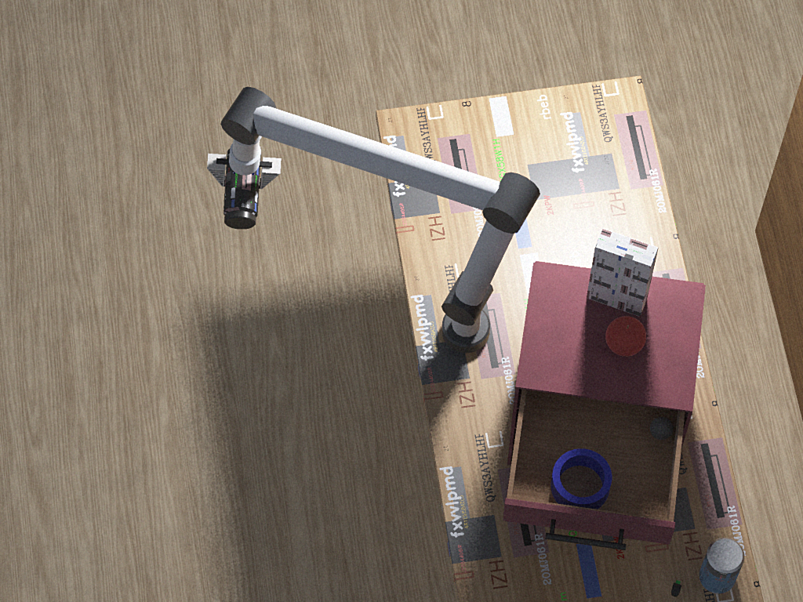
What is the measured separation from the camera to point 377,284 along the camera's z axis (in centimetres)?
502.4

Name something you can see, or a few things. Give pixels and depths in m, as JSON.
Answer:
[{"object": "jar", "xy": [241, 198], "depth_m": 4.005}]

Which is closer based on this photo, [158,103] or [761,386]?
[761,386]

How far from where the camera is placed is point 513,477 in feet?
11.815

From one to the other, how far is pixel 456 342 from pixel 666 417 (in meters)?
0.500

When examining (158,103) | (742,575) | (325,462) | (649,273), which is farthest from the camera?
(158,103)

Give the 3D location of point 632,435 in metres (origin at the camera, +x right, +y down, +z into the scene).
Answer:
(0.398, 0.232, 3.701)

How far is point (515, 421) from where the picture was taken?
381.3cm

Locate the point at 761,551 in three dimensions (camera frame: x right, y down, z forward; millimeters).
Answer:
(794, 552, 4732)

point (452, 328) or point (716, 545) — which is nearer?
point (716, 545)

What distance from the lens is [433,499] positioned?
4.789m

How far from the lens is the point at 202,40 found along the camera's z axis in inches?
209.56

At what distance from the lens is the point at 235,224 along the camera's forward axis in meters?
4.027

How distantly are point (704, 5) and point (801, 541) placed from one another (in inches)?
55.86

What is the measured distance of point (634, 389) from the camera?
3.646 m

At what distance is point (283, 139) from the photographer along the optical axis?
3718 millimetres

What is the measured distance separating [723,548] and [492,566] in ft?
1.375

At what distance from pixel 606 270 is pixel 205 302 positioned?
5.297 feet
